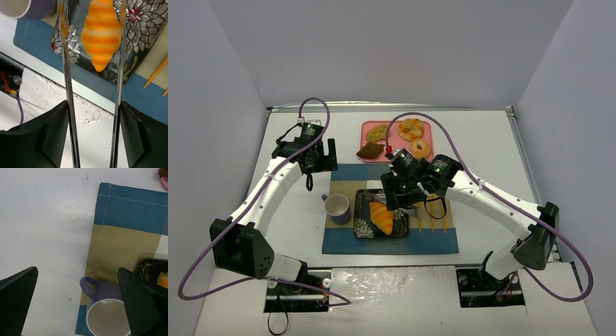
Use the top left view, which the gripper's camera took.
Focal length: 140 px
| pixel (x=163, y=100) vs pixel (x=126, y=131) nearer camera | Pixel (x=126, y=131) |
| the croissant seen at (x=101, y=38) camera distance | 24.0 cm |
| pixel (x=69, y=108) distance from lens | 14.4 cm |
| camera distance pixel (x=57, y=33) minus the plate seen at (x=147, y=25) | 5.8 cm |
| depth at pixel (x=84, y=96) | 37.1 cm |
| pixel (x=124, y=139) vs pixel (x=91, y=11) nearer camera | Pixel (x=124, y=139) |
